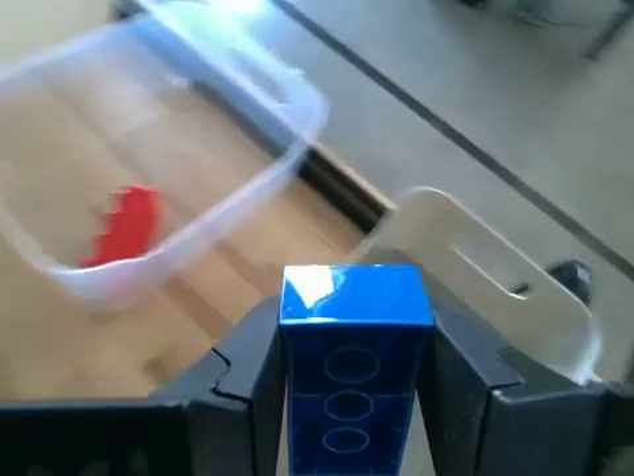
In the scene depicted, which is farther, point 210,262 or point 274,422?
point 210,262

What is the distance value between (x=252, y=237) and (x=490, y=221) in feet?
4.714

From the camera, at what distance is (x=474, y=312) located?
314mm

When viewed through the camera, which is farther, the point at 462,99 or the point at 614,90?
the point at 614,90

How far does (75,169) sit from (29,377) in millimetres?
147

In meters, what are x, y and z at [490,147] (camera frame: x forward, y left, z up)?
(1.801, -0.721, 0.376)

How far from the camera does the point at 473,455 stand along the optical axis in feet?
0.220

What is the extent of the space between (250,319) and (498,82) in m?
2.293

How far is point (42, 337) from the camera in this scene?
24.5 centimetres

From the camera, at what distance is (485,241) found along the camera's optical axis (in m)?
0.274

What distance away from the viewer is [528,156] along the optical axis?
1.837 m

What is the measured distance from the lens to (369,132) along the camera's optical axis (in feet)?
5.428

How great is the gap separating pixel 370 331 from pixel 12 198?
0.296 meters

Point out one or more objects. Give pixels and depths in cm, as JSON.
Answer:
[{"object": "blue block", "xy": [352, 347], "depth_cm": 8.8}, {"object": "red block", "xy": [124, 226], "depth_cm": 25.5}]

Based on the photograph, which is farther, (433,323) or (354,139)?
(354,139)

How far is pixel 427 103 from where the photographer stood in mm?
1846

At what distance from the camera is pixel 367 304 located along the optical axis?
89 mm

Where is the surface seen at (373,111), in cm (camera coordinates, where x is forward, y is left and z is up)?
(172.7, -22.4, 50.6)
